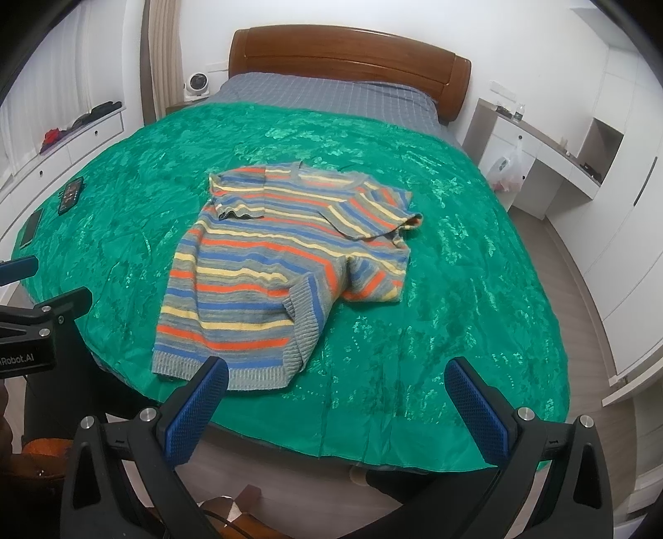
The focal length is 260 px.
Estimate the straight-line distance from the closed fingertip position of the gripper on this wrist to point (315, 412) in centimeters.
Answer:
16.9

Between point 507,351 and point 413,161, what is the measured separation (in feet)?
2.050

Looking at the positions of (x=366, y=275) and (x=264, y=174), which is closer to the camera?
(x=366, y=275)

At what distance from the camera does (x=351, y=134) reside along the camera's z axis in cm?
81.0

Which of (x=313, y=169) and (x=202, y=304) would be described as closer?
(x=202, y=304)

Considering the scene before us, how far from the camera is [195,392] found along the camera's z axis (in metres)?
0.081

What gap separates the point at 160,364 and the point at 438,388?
0.346 metres

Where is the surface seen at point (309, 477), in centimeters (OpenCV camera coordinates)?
(-7.6, 56.8, 59.3)

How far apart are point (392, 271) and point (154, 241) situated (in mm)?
405

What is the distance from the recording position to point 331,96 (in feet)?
4.081

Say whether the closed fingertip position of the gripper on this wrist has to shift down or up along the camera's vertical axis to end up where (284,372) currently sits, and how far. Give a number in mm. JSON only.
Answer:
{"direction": "down", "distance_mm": 61}

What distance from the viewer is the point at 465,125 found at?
5.276 ft

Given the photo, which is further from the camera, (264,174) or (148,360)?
(264,174)

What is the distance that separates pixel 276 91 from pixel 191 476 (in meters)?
1.926

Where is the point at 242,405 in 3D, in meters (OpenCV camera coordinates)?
(-0.105, 0.136, 0.251)

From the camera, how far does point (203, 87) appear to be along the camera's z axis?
154.1cm

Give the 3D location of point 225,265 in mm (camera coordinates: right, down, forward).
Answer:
(-156, -27, 338)

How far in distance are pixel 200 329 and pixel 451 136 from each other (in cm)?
171.5

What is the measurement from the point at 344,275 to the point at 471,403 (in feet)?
0.725

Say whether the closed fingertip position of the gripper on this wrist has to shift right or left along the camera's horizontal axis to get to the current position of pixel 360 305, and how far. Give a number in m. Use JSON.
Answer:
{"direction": "right", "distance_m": 0.031}

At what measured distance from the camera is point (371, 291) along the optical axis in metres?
0.316

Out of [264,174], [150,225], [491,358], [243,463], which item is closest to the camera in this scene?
[491,358]

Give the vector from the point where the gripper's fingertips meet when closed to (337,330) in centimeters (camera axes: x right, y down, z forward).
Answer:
(0.2, 2.0, 18.2)

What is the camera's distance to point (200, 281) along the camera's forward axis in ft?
1.039

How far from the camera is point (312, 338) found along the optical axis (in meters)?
0.267

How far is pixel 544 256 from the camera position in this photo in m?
1.530

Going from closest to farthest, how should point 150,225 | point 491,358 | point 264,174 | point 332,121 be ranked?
point 491,358, point 150,225, point 264,174, point 332,121
